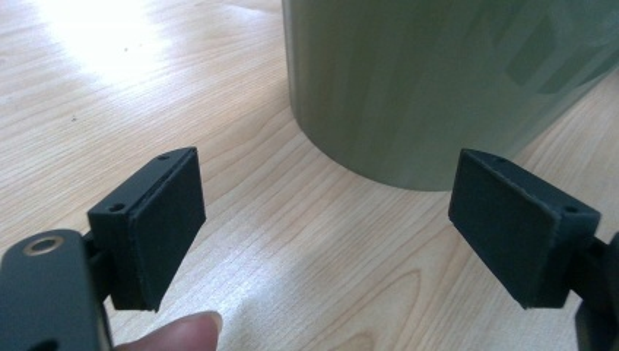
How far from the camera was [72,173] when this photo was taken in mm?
174

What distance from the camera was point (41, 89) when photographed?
0.211 meters

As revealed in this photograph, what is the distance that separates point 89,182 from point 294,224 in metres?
0.114

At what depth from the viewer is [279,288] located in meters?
0.146

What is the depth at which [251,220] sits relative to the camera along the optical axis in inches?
6.51

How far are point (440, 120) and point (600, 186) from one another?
0.464ft

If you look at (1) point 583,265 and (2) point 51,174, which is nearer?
(1) point 583,265

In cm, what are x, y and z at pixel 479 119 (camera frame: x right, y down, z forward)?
(7.2, -2.3, 13.2)

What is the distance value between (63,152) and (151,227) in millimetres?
154

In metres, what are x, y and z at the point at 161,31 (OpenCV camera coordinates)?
(-0.123, -0.120, 0.264)

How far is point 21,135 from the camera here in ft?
0.613

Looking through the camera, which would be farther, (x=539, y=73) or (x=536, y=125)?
(x=536, y=125)

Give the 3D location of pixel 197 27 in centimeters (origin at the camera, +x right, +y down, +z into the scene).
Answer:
(-9.5, -12.8, 27.2)

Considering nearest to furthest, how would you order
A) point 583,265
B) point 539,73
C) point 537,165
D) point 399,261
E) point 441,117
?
point 583,265 → point 539,73 → point 441,117 → point 399,261 → point 537,165

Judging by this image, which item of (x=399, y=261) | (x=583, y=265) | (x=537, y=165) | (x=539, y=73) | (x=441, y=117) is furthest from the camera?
(x=537, y=165)

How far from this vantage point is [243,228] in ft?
0.532

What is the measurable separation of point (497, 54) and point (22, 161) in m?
0.237

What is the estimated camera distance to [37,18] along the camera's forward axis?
0.862 feet

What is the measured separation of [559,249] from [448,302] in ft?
0.302

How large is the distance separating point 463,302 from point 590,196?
0.117 m

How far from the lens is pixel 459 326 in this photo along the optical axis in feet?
0.460

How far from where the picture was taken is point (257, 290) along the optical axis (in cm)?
14.5

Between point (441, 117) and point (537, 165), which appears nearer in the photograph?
point (441, 117)
